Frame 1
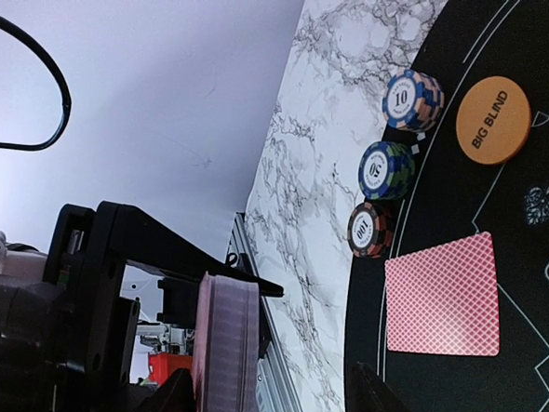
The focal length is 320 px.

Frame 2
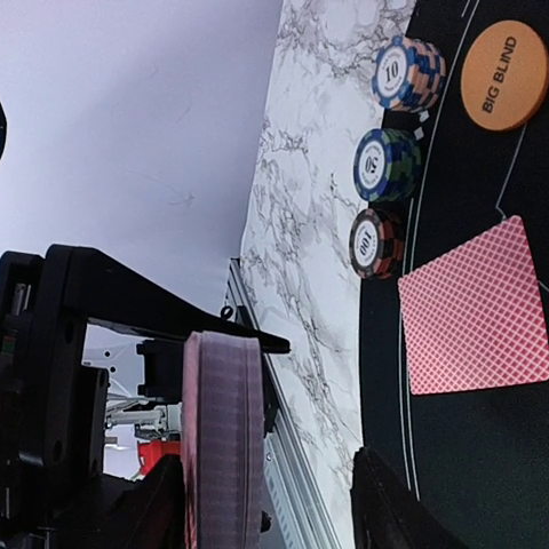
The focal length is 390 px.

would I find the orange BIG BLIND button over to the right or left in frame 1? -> Right
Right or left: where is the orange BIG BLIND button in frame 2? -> Right
